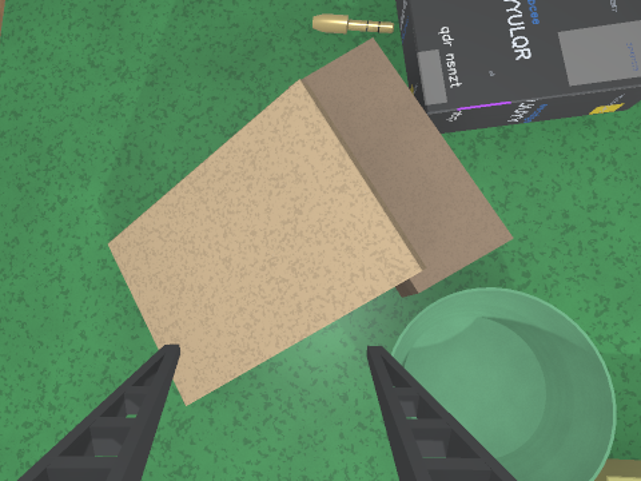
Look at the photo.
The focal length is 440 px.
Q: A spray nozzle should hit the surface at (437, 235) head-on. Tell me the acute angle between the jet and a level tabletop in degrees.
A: 90
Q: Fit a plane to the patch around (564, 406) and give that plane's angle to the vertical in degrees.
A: 23
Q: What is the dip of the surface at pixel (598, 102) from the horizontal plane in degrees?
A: 90
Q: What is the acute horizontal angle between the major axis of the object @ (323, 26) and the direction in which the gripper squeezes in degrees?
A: 9
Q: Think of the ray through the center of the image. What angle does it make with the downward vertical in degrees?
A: 10
